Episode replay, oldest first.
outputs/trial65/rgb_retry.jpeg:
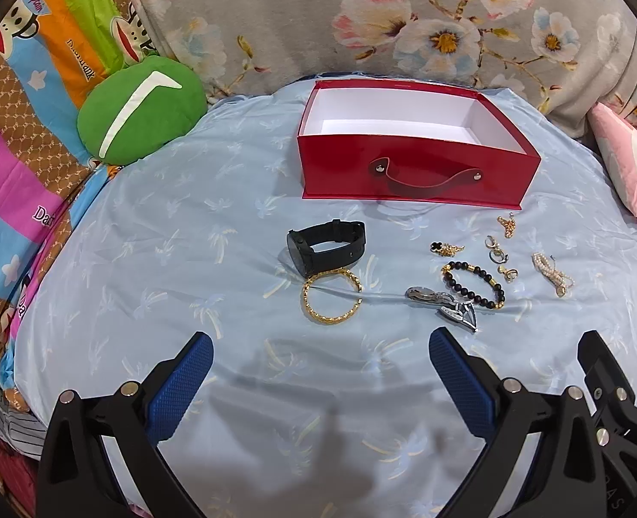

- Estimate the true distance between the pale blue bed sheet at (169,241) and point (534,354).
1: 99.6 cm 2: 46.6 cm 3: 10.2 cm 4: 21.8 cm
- 2
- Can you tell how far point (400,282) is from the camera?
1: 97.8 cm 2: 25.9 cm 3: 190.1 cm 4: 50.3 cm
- 2
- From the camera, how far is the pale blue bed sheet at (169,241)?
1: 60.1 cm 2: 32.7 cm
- 2
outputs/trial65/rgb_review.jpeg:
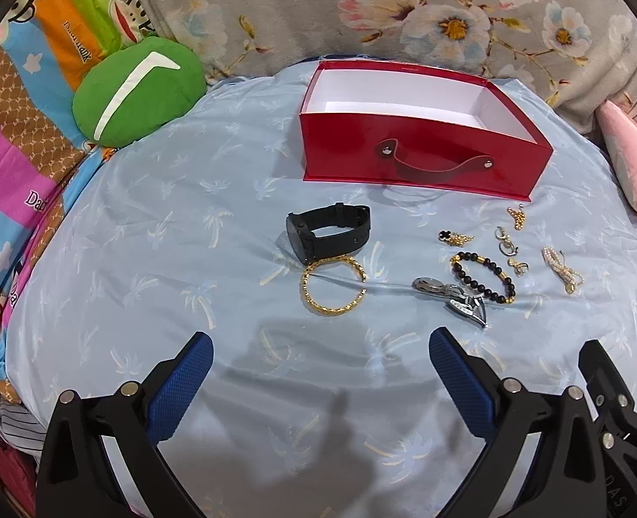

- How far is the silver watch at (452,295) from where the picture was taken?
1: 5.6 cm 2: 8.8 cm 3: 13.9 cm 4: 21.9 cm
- 4
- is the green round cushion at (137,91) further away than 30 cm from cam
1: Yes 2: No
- 1
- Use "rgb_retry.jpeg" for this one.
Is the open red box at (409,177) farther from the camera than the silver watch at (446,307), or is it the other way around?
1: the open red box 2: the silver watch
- 1
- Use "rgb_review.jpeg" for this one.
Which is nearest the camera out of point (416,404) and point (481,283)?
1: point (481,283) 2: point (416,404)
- 2
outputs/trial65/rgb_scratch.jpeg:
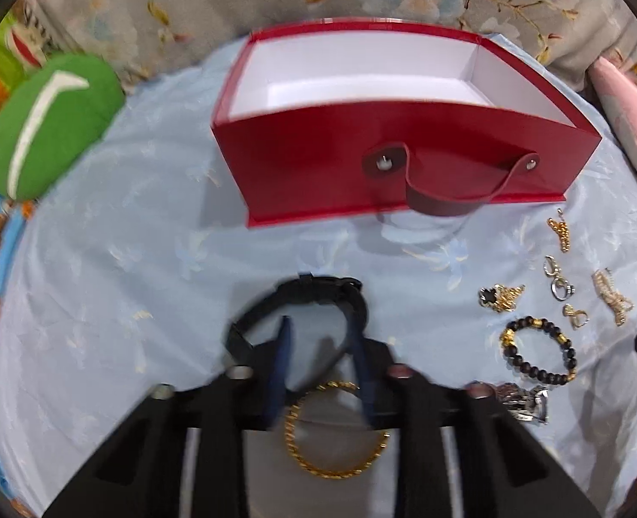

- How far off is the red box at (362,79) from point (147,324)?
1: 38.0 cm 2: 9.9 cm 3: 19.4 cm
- 1
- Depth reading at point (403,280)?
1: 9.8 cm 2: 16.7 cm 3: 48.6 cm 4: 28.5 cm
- 2
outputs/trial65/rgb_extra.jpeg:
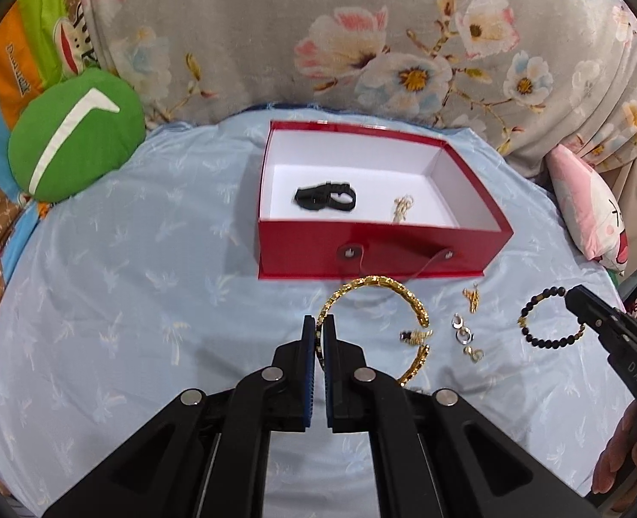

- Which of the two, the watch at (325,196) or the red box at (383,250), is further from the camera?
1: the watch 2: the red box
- 1
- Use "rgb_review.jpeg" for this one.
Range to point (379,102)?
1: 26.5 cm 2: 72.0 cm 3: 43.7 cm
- 3
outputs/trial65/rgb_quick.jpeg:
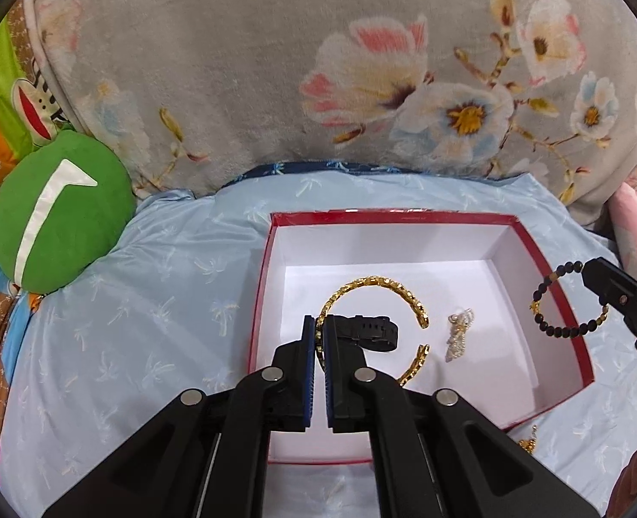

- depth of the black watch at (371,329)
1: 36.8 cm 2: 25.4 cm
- 2
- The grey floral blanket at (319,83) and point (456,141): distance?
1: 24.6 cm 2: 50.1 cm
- 1
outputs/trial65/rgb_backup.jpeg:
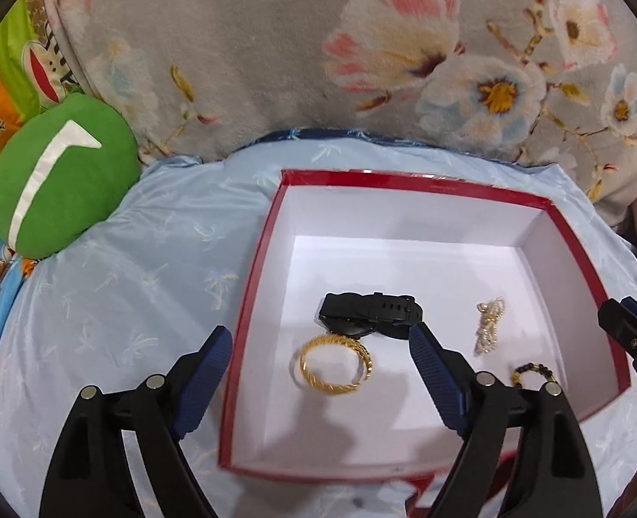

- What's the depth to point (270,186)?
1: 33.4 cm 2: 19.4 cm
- 1
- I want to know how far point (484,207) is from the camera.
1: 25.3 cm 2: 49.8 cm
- 1
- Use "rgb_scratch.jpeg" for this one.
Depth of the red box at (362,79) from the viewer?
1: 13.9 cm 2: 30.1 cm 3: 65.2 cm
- 2
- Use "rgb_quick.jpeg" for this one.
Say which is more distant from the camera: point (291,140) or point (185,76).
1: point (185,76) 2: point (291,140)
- 2
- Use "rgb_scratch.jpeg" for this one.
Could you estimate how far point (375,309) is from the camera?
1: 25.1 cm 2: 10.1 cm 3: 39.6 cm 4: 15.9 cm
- 4
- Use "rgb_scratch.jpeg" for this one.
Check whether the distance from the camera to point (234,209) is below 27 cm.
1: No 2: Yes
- 2
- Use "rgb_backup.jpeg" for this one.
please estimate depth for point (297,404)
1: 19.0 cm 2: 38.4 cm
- 1
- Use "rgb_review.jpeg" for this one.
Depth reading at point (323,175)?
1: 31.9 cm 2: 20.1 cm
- 1
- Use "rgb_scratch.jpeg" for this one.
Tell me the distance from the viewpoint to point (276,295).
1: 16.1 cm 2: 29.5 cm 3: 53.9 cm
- 1
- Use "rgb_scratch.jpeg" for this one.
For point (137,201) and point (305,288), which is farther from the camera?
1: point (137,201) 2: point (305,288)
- 1
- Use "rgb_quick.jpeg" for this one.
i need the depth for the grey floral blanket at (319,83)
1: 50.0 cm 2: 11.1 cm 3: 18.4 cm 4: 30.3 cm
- 4
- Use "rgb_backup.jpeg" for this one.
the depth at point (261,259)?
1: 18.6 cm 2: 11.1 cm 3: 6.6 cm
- 1
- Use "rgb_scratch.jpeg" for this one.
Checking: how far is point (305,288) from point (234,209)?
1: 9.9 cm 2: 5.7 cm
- 1
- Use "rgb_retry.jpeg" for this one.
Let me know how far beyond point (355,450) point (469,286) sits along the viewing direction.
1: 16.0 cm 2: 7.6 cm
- 2
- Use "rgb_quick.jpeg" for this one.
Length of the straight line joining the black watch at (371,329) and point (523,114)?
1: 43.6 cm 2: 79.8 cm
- 1
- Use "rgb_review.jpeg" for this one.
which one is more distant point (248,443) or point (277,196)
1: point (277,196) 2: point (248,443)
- 1
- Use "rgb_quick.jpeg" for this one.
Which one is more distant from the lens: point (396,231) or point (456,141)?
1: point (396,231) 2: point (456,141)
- 2
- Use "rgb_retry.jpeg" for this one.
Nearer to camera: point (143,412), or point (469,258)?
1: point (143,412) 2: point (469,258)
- 1
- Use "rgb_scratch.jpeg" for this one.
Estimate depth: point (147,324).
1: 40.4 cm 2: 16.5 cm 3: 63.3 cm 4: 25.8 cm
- 2
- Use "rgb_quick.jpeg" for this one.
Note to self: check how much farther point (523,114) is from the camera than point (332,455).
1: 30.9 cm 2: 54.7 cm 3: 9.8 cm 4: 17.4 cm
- 3
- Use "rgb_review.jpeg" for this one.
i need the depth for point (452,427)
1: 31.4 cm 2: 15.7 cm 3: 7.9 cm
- 2
